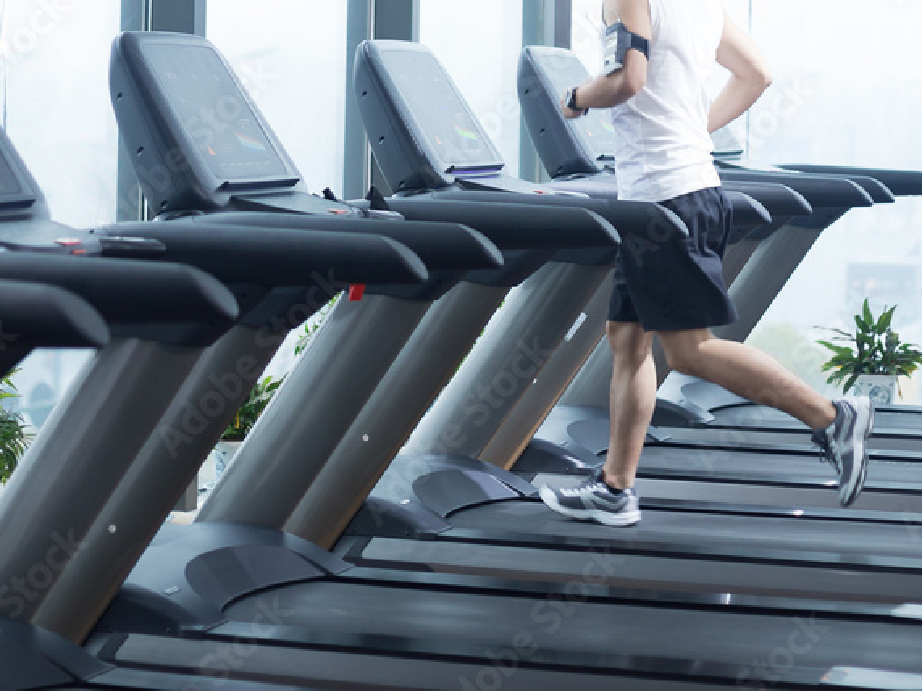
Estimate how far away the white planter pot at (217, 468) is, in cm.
469.5
